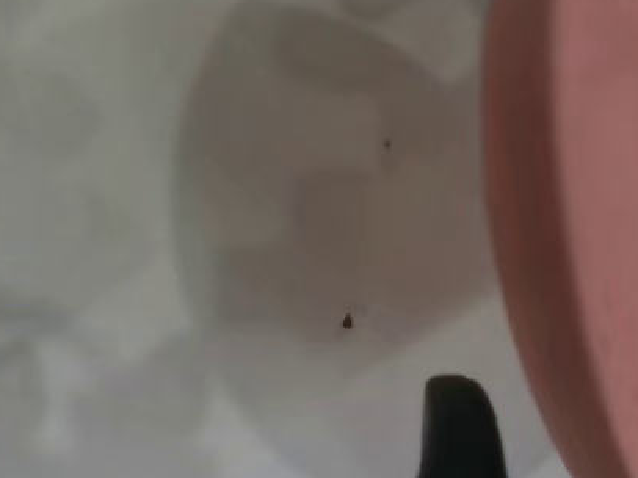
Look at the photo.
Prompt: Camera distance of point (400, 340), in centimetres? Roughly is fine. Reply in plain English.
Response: I'd estimate 34 centimetres.

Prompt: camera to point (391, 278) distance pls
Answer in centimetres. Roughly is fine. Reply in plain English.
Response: Looks like 34 centimetres.

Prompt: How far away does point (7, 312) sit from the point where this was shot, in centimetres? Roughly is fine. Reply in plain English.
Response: About 27 centimetres.

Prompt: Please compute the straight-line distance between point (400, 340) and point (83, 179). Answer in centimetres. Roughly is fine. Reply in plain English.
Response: Around 12 centimetres, point to point.

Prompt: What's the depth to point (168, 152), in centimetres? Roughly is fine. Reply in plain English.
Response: Looks like 30 centimetres.

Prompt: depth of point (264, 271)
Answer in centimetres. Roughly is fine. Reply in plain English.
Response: I'd say 31 centimetres.

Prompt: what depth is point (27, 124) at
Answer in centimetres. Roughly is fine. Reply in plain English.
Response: The camera is 28 centimetres from point (27, 124).

